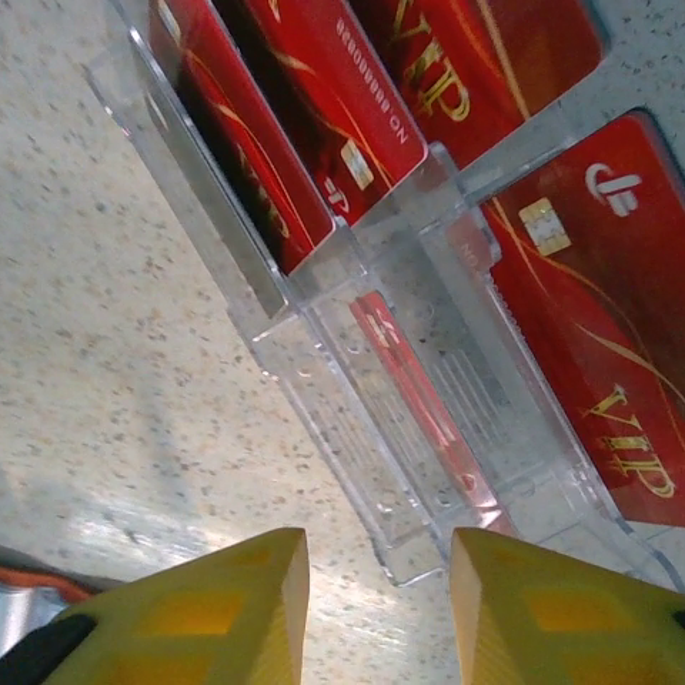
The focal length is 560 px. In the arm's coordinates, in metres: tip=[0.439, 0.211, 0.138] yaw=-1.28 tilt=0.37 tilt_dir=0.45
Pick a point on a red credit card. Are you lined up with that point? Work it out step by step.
Red credit card: pixel (627, 303)
Spot straight below the gripper: (395, 407)
Gap right in the image ≈ 0.048 m
Gap up in the image ≈ 0.041 m
Image right, in the arm's axes = (cos(yaw), sin(yaw)) = (cos(-1.28), sin(-1.28)) = (0.287, -0.958)
Image up, in the arm's axes = (-sin(yaw), cos(yaw)) = (0.958, 0.287)
Move = gap right × image right + gap up × image up = 0.048 × (0.287, -0.958) + 0.041 × (0.958, 0.287) = (0.053, -0.034) m
Target = tip + move = (0.439, 0.211) + (0.053, -0.034) = (0.492, 0.177) m
Length of the move = √(0.053² + (-0.034)²) = 0.063 m
Lined up (within 0.02 m)? 0.063 ≥ 0.02, so no
